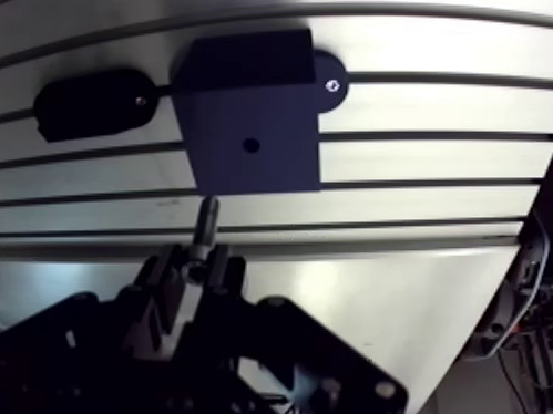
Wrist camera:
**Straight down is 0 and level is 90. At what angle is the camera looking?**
46°

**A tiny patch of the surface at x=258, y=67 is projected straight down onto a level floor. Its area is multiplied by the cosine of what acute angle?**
90°

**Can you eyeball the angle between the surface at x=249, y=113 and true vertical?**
90°

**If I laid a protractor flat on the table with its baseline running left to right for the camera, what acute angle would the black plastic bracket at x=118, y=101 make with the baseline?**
2°

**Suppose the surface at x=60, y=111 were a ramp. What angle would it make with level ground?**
38°

